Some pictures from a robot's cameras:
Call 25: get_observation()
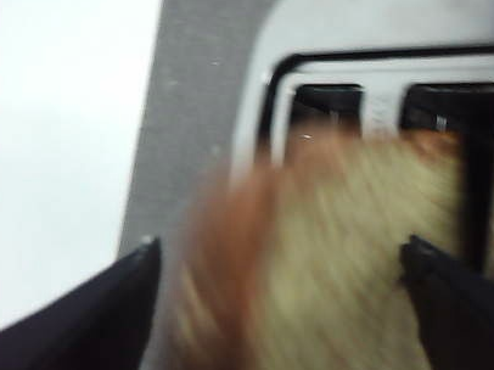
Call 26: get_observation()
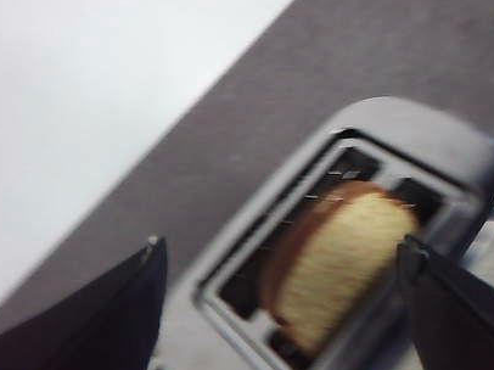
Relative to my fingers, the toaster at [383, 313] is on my right.
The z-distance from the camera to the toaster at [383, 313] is 12.8 in.
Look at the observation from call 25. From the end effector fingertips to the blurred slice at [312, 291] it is 1.2 in.
